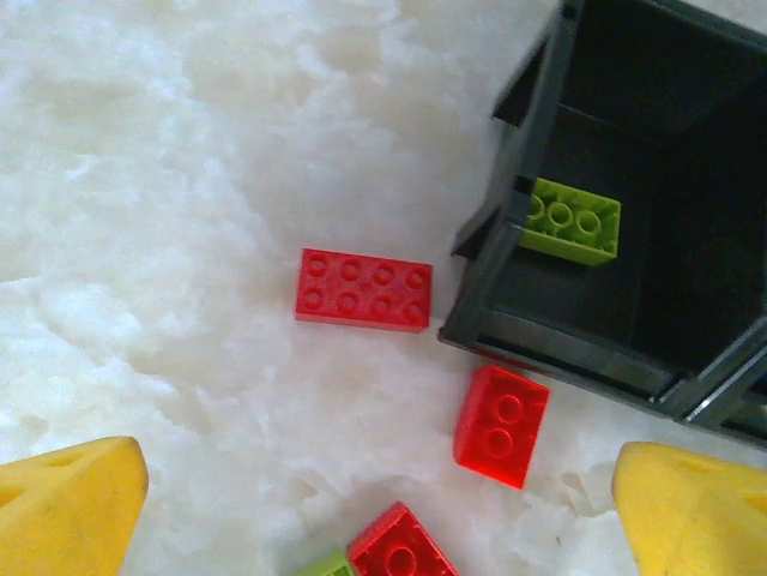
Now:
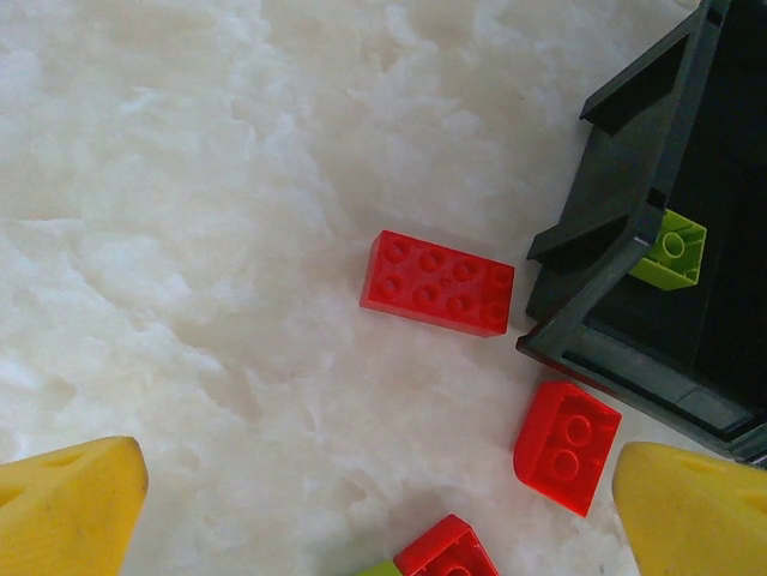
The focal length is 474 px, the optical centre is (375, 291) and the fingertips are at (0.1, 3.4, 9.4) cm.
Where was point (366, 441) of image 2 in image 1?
[313, 441]
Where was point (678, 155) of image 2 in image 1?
[542, 142]
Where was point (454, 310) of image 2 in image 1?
[378, 311]
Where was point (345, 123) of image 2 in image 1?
[267, 157]
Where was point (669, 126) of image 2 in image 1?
[532, 118]
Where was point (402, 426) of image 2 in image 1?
[345, 425]
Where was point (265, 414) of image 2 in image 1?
[217, 427]
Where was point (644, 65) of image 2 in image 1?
[527, 63]
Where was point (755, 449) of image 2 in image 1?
[684, 404]
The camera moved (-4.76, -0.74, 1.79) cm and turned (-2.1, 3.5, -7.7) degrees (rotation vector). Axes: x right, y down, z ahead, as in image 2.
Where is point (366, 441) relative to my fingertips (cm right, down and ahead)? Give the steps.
Match in image 1: (313, 441)
Lens distortion: small
With the camera's turn undone = (313, 441) rotated by (2.1, -3.5, 7.7) degrees = (266, 412)
Disparity in x = 266 − 366 = -100 px
Pixels from centre = 266 − 375 = -109 px
Depth = (focal length × move right − pixels from centre × move ahead) / disparity = (474 × (-4.76) − (-109) × 1.79) / (-100) = (-2256.24 − (-195.11)) / (-100) = -2061.13 / (-100) = 20.6 cm
Right of the camera = (x − centre x) × depth / focal length = (366 − 375) × 20.6 / 474 = -0.4 cm
Down from the camera = (y − centre y) × depth / focal length = (441 − 291) × 20.6 / 474 = 6.5 cm
Offset = (right, down, depth) − fingertips = (-0.4, 6.5, 20.6) − (0.1, 3.4, 9.4) = (-0.5, 3.1, 11.2) cm
Would the fingertips close on that exact spot? no
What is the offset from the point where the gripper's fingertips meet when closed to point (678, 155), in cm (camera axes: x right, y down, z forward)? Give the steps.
Match in image 1: (542, 142)
Lens distortion: small
With the camera's turn undone = (542, 142) rotated by (2.1, -3.5, 7.7) degrees = (531, 148)
Disparity in x = 531 − 678 = -147 px
Pixels from centre = 531 − 375 = 156 px
Depth = (focal length × move right − pixels from centre × move ahead) / disparity = (474 × (-4.76) − 156 × 1.79) / (-147) = (-2256.24 − 279.24) / (-147) = -2535.48 / (-147) = 17.2 cm
Right of the camera ≈ 11.2 cm
Down from the camera ≈ -5.1 cm
Offset = (right, down, depth) − fingertips = (11.2, -5.1, 17.2) − (0.1, 3.4, 9.4) = (11.1, -8.5, 7.8) cm
Would the fingertips close on that exact spot? no
